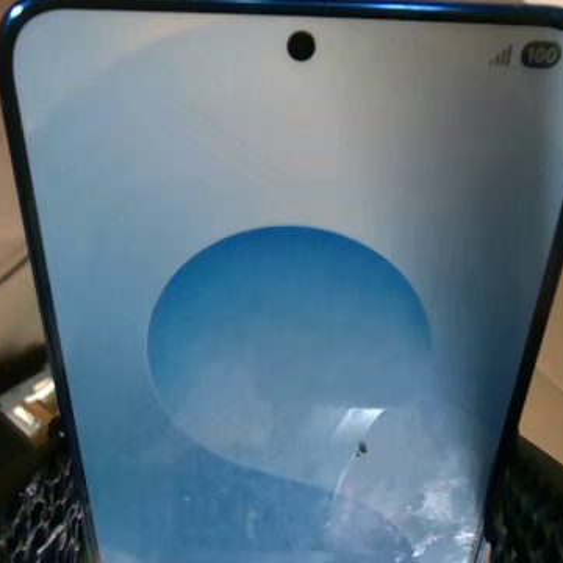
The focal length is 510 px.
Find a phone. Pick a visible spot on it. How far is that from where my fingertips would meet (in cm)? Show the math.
Where the fingertips would meet: pixel (285, 461), depth ≈ 9.5 cm
Phone: pixel (302, 163), depth ≈ 6.9 cm
Forward = object depth − fingertip depth = 6.9 − 9.5 = -2.6 cm
Right of the fingertips ≈ 0.3 cm
Down from the fingertips ≈ -5.0 cm
Straight-line distance = √(forward² + right² + down²) = √((-2.6)² + 0.3² + (-5.0)²) = 5.6 cm
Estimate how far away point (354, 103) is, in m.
0.066
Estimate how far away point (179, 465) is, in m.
0.088
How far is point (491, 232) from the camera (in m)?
0.072
